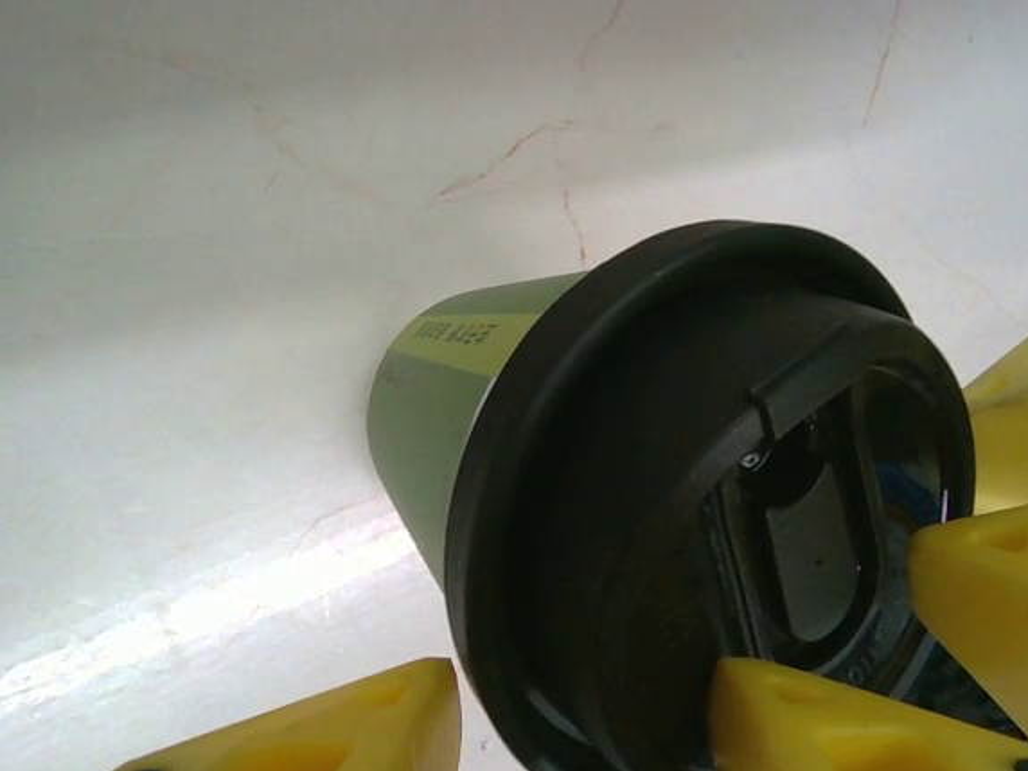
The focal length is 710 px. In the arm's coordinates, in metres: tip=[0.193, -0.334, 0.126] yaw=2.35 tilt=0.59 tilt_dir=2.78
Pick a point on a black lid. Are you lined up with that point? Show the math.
Black lid: pixel (710, 450)
Where the gripper would land: (586, 693)
Error right in the picture ≈ 0.008 m
Error up in the picture ≈ 0.035 m
Picture right, in the arm's axes = (cos(yaw), sin(yaw)) = (cos(2.35), sin(2.35)) = (-0.703, 0.711)
Picture up, in the arm's axes = (-sin(yaw), cos(yaw)) = (-0.711, -0.703)
Move = error right × picture right + error up × picture up = 0.008 × (-0.703, 0.711) + 0.035 × (-0.711, -0.703) = (-0.031, -0.019) m
New position = tip + move = (0.193, -0.334) + (-0.031, -0.019) = (0.162, -0.353) m
Distance to move = √((-0.031)² + (-0.019)²) = 0.036 m
Lined up (within 0.02 m)? 0.036 ≥ 0.02, so no
